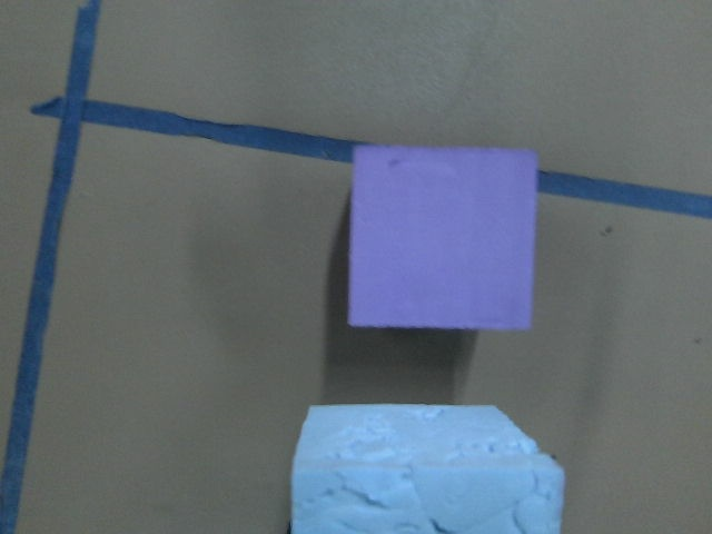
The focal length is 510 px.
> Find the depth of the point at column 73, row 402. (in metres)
Roughly 0.225 metres.
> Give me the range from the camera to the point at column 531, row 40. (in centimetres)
That's 22.3 centimetres.
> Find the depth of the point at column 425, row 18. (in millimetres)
The depth is 223 millimetres.
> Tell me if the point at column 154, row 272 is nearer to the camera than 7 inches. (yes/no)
No.
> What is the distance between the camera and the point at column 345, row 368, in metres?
Approximately 0.226 metres.
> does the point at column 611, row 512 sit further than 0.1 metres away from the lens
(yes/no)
Yes.
